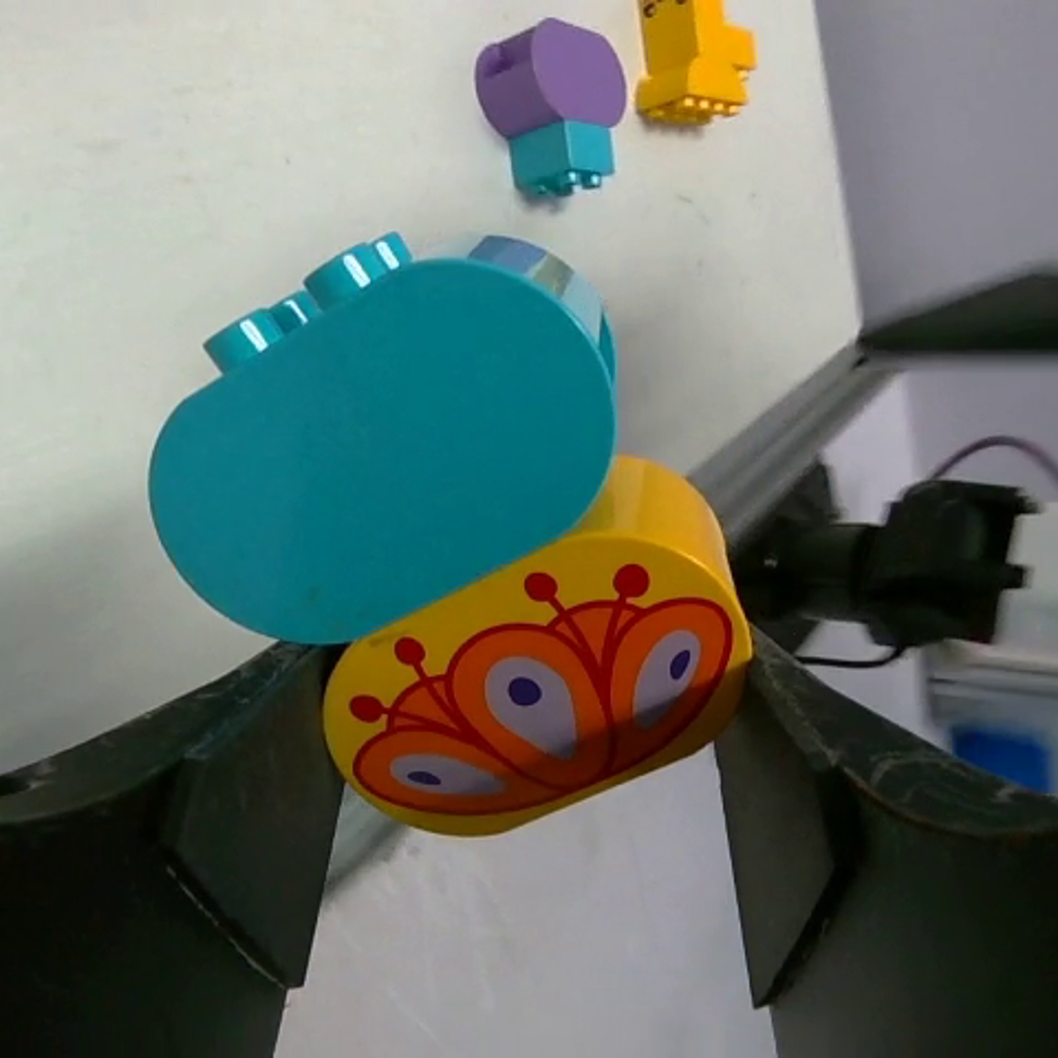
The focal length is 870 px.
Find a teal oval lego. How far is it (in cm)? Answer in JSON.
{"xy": [413, 439], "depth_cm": 10.5}
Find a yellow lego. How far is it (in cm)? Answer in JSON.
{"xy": [702, 56], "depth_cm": 42.9}
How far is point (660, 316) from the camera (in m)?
0.464
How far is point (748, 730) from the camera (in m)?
0.117
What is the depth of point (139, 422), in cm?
25.2
